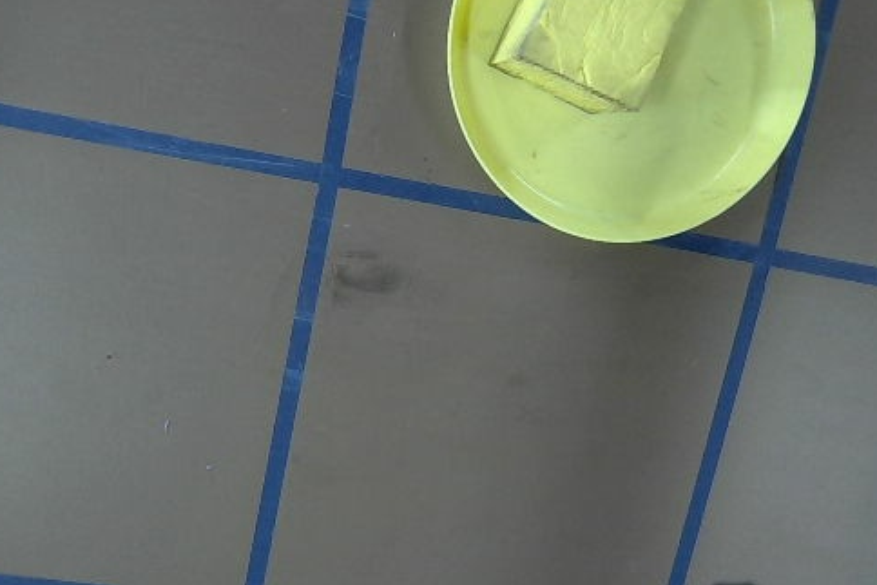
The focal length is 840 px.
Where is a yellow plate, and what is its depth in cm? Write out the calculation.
Position in the image: (616, 178)
Edges: (448, 52), (812, 52)
Apparent size = 812 - 448 = 364 px
True size ~ 18.3 cm
Distance from the camera = focal length * true size / apparent size = 840 * 18.3 / 364 = 42.2 cm
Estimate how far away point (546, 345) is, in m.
0.445
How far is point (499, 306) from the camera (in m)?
0.438
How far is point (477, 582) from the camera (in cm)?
46.7
